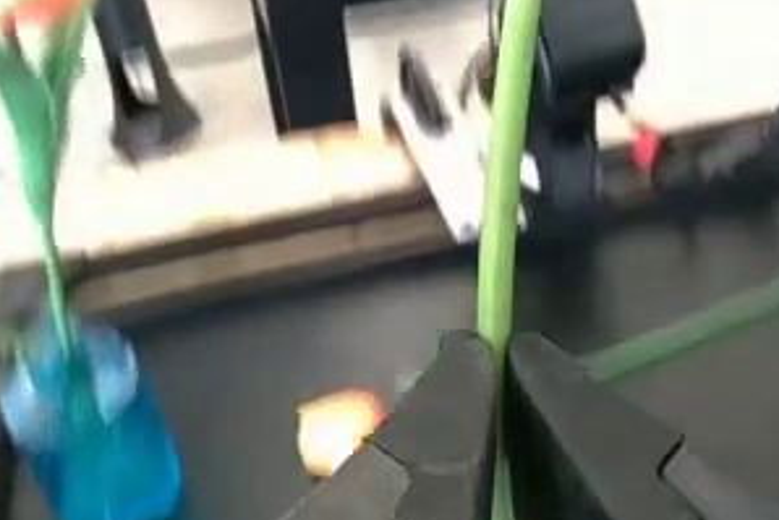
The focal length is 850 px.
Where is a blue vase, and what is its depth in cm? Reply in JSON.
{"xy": [87, 427], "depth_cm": 37.1}
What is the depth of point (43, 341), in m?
0.37
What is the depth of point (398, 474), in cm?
6.8
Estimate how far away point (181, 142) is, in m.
2.23
